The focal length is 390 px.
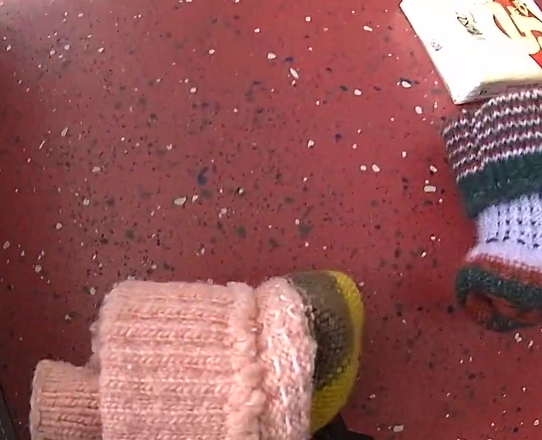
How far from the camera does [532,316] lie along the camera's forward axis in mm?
77

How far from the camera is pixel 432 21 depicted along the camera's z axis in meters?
0.114

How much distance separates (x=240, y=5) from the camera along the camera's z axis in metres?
0.118

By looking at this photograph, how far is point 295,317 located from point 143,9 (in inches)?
4.44

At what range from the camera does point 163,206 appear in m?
0.103

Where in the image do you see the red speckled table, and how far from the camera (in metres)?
[196,93], 0.110 metres

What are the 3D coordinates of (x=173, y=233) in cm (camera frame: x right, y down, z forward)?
(-2.6, 0.3, 10.2)

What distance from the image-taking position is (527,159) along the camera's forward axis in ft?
0.257

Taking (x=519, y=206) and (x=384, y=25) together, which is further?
(x=384, y=25)

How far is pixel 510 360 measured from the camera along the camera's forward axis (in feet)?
0.344

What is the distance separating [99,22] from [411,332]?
0.467 ft

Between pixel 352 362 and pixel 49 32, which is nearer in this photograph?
pixel 352 362

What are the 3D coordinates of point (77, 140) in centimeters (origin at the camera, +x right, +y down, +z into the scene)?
(-5.7, -2.6, 10.5)

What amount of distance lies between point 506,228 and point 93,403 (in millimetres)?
104

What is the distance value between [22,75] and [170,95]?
0.184ft

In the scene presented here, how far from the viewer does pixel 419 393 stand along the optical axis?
0.100 m

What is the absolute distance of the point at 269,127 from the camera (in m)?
0.110
